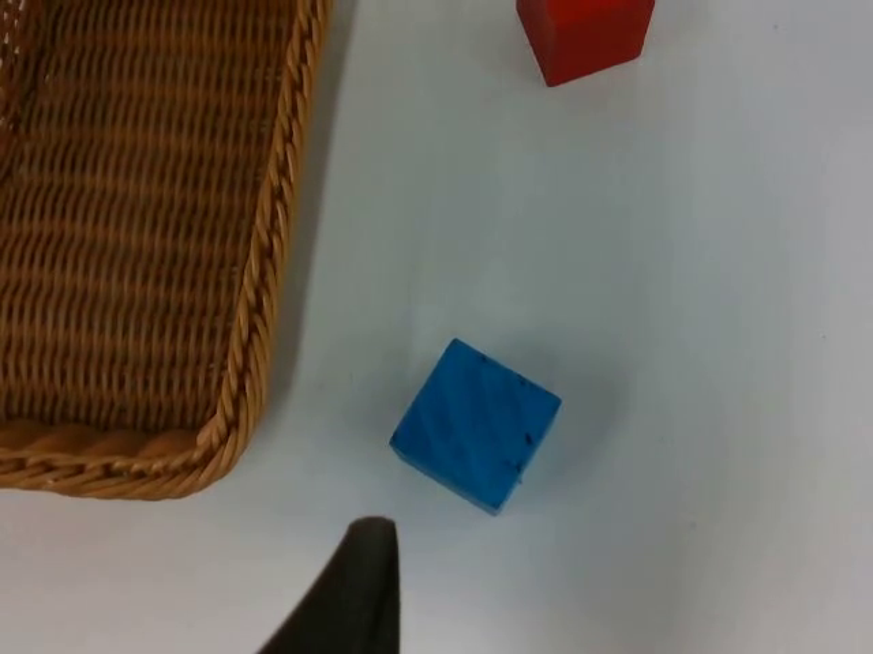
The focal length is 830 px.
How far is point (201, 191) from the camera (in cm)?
39.2
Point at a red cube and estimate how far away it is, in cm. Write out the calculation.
Position in the image: (585, 36)
Opposite edges: (529, 43), (643, 43)
Span in pixels = 643 - 529 = 114 px
True span ≈ 5.3 cm
Distance from the camera = focal length · true span / span in pixels = 830 · 5.3 / 114 = 38.6 cm
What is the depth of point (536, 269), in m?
0.39
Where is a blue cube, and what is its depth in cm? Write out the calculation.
Position in the image: (476, 427)
Opposite edges: (440, 483), (508, 369)
Span in pixels = √((508 - 440)² + (483 - 369)²) = 133 px
True span ≈ 5.1 cm
Distance from the camera = focal length · true span / span in pixels = 830 · 5.1 / 133 = 31.8 cm
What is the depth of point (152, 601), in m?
0.35
